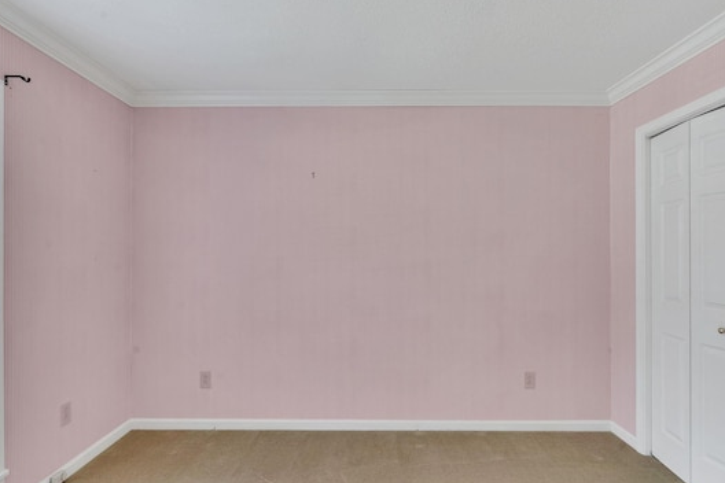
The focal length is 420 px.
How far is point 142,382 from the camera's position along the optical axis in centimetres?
319

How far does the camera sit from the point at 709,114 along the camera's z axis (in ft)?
7.24

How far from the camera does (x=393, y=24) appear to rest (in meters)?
2.14

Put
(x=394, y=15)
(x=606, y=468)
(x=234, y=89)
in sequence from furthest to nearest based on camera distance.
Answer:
1. (x=234, y=89)
2. (x=606, y=468)
3. (x=394, y=15)

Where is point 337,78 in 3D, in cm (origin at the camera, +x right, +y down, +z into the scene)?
(-17, -109, 285)

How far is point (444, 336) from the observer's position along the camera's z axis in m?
3.10

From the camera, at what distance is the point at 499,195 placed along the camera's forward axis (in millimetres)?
3099

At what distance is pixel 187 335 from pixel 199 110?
1679mm

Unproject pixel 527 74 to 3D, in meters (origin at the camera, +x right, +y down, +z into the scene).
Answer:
(1.09, -1.10, 2.75)

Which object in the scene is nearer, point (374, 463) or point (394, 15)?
point (394, 15)

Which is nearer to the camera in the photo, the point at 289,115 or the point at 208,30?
the point at 208,30

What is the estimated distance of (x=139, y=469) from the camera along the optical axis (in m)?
2.61

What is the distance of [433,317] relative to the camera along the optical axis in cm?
311

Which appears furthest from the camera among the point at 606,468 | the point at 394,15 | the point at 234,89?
the point at 234,89

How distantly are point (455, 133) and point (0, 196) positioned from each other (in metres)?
2.69

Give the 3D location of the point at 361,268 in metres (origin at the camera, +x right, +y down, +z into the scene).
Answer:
(0.00, 0.20, 3.14)

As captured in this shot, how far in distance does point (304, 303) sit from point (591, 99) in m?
2.59

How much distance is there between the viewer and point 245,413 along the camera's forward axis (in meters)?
3.14

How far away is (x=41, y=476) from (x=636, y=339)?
3.62 meters

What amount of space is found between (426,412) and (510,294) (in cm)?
106

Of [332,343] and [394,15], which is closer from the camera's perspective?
[394,15]

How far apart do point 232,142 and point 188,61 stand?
0.69 m

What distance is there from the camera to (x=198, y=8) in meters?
2.04
